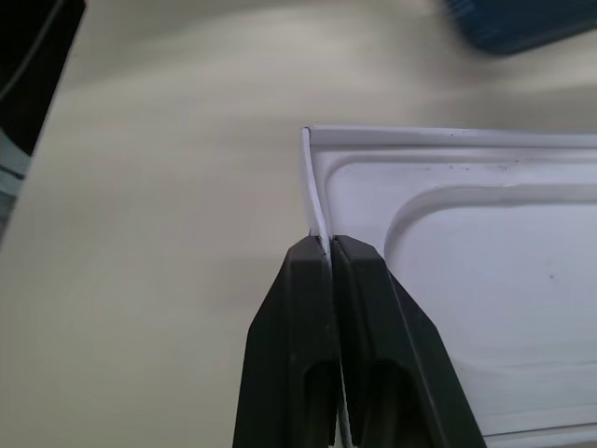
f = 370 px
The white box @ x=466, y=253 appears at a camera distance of 11.1 centimetres.
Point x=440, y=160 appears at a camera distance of 12.3 centimetres.
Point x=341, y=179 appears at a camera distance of 11.4 centimetres.
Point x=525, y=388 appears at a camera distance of 9.3 centimetres.
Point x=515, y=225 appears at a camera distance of 11.8 centimetres.
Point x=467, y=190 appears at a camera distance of 12.1 centimetres.
